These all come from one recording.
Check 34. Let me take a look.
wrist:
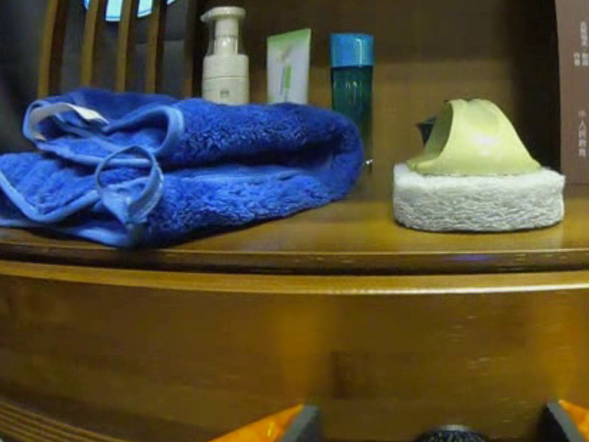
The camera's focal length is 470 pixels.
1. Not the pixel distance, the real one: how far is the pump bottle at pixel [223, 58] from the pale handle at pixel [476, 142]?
29.4 centimetres
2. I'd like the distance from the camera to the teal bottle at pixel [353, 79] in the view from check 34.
37.5 centimetres
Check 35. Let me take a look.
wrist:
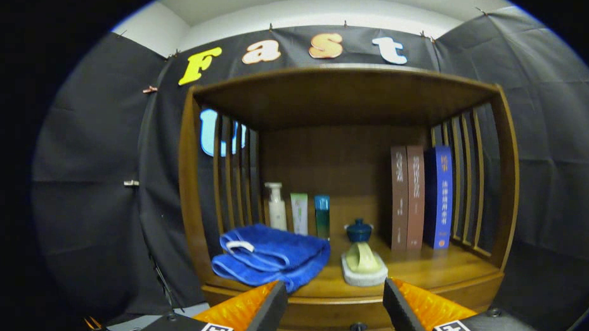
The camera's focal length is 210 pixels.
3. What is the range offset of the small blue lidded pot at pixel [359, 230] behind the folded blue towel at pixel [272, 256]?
14.6 centimetres
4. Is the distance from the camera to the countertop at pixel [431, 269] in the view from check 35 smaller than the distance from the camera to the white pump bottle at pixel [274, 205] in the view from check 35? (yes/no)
yes
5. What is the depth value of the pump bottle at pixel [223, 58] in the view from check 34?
39.8 centimetres
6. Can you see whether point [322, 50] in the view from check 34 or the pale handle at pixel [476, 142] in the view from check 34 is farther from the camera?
point [322, 50] in the view from check 34
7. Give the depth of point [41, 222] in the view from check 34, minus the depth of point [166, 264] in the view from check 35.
-77.6 centimetres
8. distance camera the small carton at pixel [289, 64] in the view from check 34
39.1 centimetres
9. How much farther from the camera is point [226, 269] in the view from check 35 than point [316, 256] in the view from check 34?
14.4 centimetres
